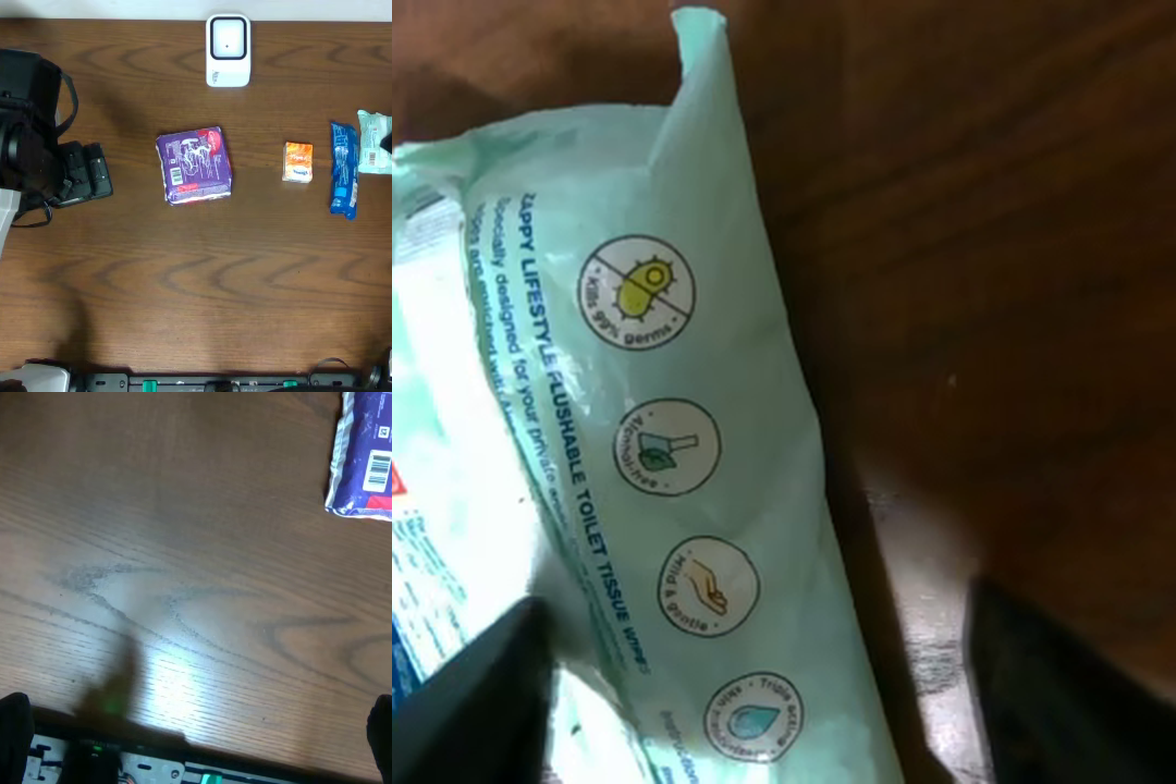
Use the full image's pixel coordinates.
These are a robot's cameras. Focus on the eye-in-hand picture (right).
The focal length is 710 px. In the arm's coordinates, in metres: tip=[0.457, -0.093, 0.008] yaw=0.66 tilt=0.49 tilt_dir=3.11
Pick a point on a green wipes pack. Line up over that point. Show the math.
Green wipes pack: at (574, 393)
Going straight down, the gripper lands at: (739, 648)
Gap right in the picture ≈ -0.014 m
Gap up in the picture ≈ 0.035 m
Picture right, in the arm's axes = (cos(yaw), sin(yaw)) = (cos(0.66), sin(0.66)) = (0.790, 0.613)
Picture up, in the arm's axes = (-sin(yaw), cos(yaw)) = (-0.613, 0.790)
Move = gap right × picture right + gap up × picture up = -0.014 × (0.790, 0.613) + 0.035 × (-0.613, 0.790) = (-0.033, 0.019) m
Target = tip + move = (0.457, -0.093) + (-0.033, 0.019) = (0.424, -0.074) m
Length of the move = √((-0.033)² + 0.019²) = 0.038 m
Already lined up (within 0.02 m)? 0.038 ≥ 0.02, so no
